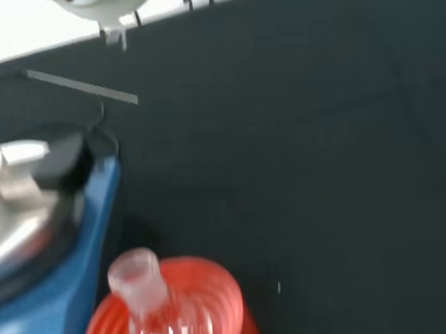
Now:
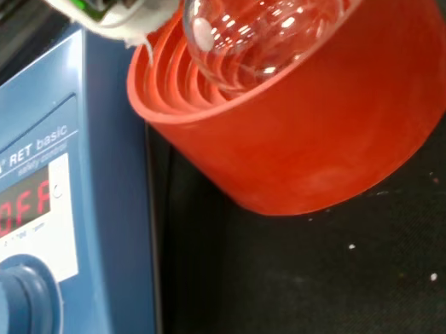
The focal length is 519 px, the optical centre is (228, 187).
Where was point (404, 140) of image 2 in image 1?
out of view
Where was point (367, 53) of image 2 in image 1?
out of view
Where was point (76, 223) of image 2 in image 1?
out of view
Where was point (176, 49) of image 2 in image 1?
[116, 322]
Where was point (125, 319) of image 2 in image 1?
out of view
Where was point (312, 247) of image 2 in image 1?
out of view
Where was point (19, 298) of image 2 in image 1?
out of view
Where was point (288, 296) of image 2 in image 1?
out of view
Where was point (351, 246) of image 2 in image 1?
out of view
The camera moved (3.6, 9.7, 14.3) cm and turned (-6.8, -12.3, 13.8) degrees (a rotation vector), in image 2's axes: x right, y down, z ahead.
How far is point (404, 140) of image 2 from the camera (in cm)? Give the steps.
Match in image 1: out of view, so can't triangulate
Depth by eye: about 14.5 cm
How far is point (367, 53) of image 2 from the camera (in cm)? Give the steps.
Match in image 1: out of view, so can't triangulate
Depth by eye: about 12.7 cm
